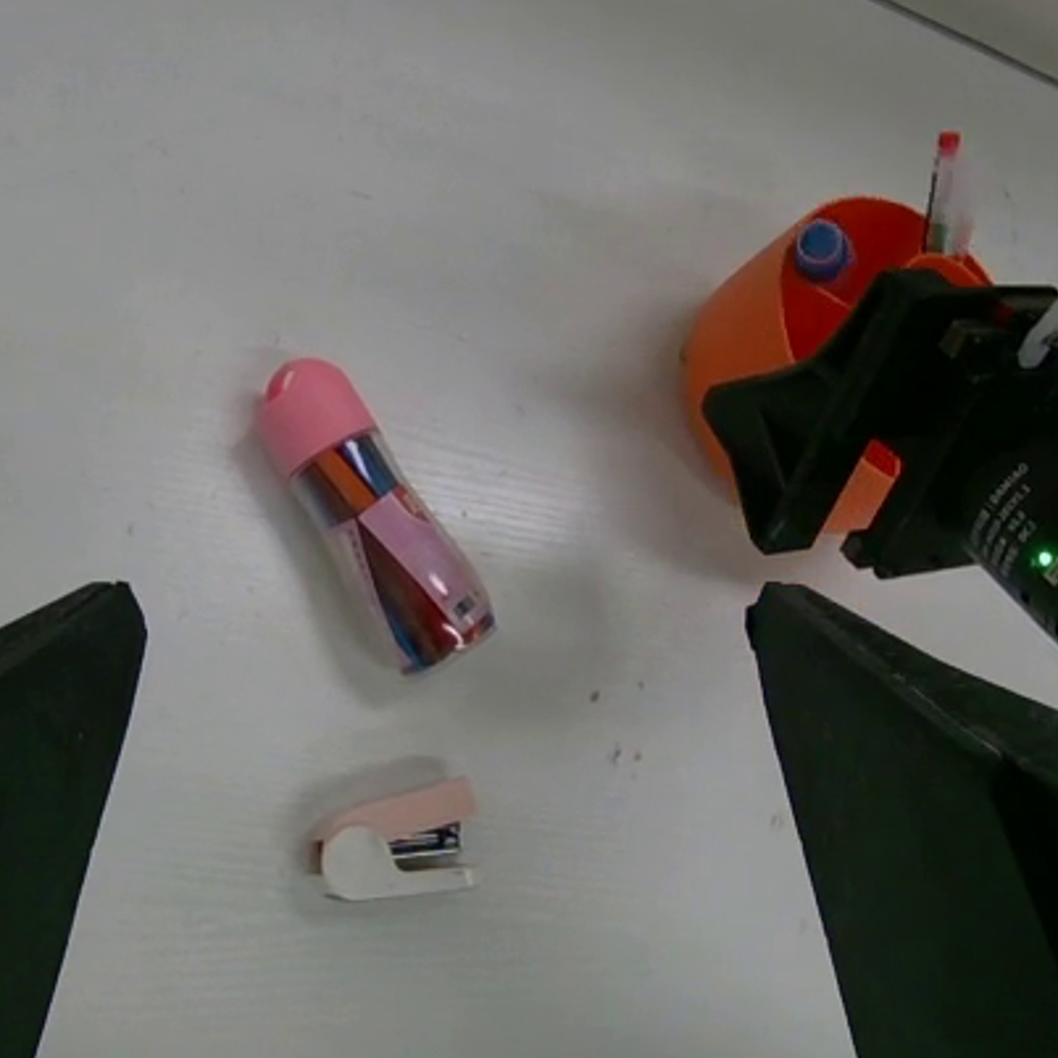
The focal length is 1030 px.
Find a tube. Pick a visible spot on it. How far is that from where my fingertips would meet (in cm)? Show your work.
Where the fingertips would meet: pixel (445, 603), depth ≈ 14.9 cm
Tube: pixel (380, 514), depth ≈ 39.1 cm
Forward = object depth − fingertip depth = 39.1 − 14.9 = 24.2 cm
Right of the fingertips ≈ -3.4 cm
Down from the fingertips ≈ -0.7 cm
Total distance = √(forward² + right² + down²) = √(24.2² + (-3.4)² + (-0.7)²) = 24.4 cm
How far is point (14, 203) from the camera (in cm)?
40.8
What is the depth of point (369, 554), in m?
0.389
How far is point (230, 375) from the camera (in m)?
0.425
